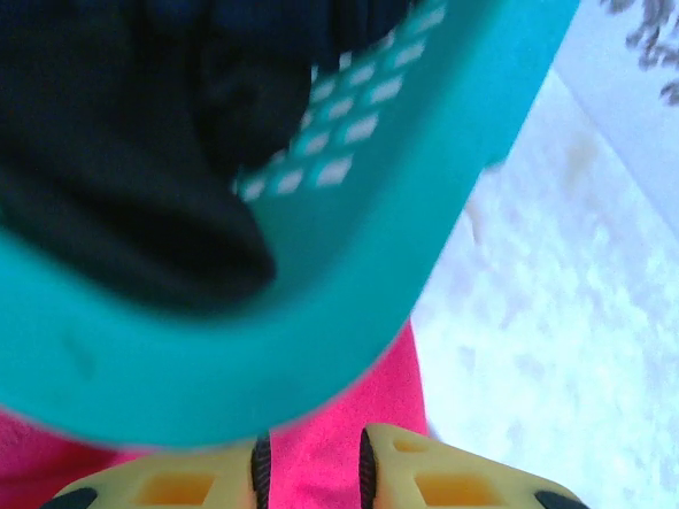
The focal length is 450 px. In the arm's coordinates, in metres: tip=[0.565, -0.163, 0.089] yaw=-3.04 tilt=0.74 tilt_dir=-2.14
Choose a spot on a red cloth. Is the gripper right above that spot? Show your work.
Red cloth: pixel (9, 465)
Spot straight below the gripper: (214, 397)
Gap right in the image ≈ -0.058 m
Gap up in the image ≈ -0.012 m
Image right, in the arm's axes = (cos(yaw), sin(yaw)) = (cos(-3.04), sin(-3.04)) = (-0.995, -0.101)
Image up, in the arm's axes = (-sin(yaw), cos(yaw)) = (0.101, -0.995)
Move = gap right · image right + gap up · image up = -0.058 · (-0.995, -0.101) + (-0.012) · (0.101, -0.995) = (0.056, 0.018) m
Target = tip + move = (0.565, -0.163) + (0.056, 0.018) = (0.621, -0.145) m
Length of the move = √(0.056² + 0.018²) = 0.059 m
Lined up (within 0.02 m)? 0.059 ≥ 0.02, so no
